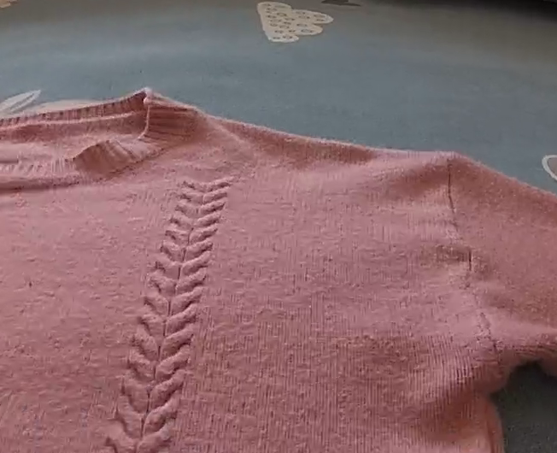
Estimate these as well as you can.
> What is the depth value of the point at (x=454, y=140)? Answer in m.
Approximately 0.382 metres.
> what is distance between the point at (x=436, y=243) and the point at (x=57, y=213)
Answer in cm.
Straight line: 16.9 centimetres.
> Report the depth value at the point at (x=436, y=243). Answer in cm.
26.5 centimetres from the camera.
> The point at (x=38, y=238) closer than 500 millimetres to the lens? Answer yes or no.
yes
